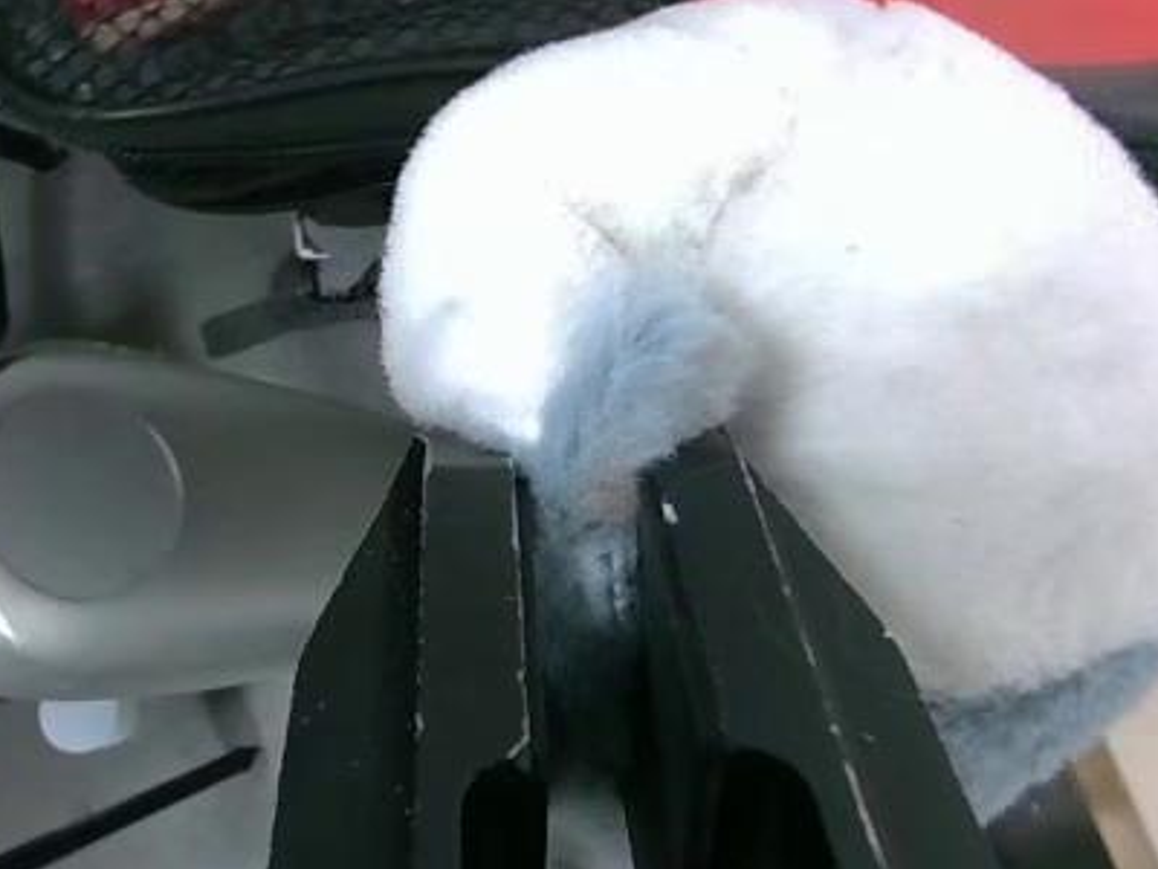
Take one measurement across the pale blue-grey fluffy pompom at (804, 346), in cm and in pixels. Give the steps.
Actual span: about 7.3 cm
Edge pixels: (639, 20), (1026, 782)
Apparent span = sqrt((1026 - 639)^2 + (782 - 20)^2) = 855 px
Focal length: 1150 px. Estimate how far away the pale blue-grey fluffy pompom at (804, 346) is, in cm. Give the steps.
Depth = focal length * actual span / apparent span = 1150 * 7.3 / 855 = 9.8 cm
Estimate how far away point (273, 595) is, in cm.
33.3
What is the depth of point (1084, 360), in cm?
9.4
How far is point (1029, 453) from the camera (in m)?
0.092
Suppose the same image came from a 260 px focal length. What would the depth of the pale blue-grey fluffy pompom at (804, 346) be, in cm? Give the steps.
Depth = focal length * actual span / apparent span = 260 * 7.3 / 855 = 2.2 cm
